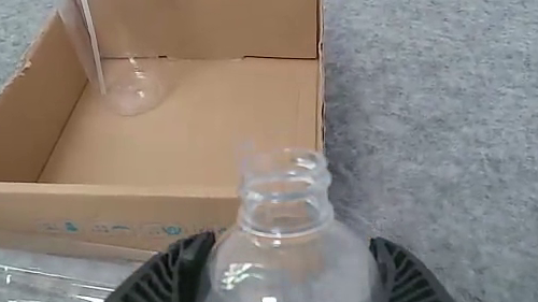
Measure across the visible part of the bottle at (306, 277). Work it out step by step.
Physical span ≈ 4.1 cm
Opposite edges: (201, 277), (378, 277)
Apparent span = 378 − 201 = 177 px
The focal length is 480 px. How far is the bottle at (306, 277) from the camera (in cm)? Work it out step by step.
Depth = focal length × physical span / apparent span = 480 × 4.1 / 177 = 11.1 cm
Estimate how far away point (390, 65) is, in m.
0.329
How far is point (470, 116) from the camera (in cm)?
29.6
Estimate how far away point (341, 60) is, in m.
0.333
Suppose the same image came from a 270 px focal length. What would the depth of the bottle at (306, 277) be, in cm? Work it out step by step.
Depth = focal length × physical span / apparent span = 270 × 4.1 / 177 = 6.3 cm
